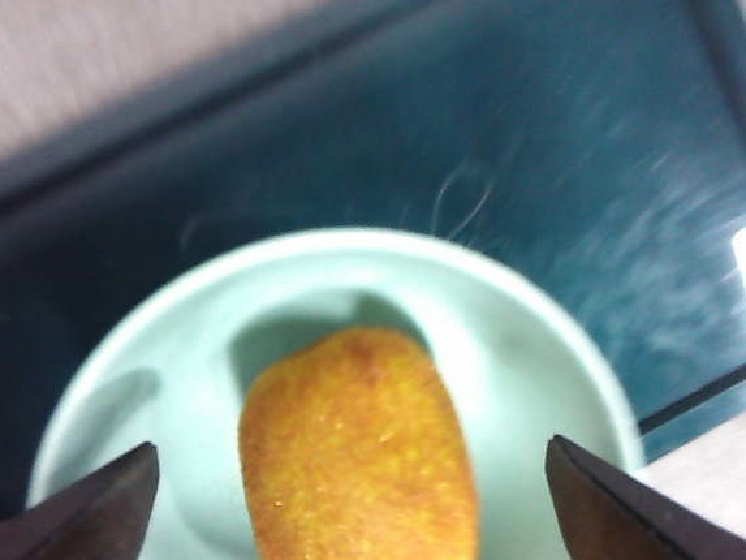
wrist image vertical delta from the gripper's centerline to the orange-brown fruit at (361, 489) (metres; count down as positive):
0.011
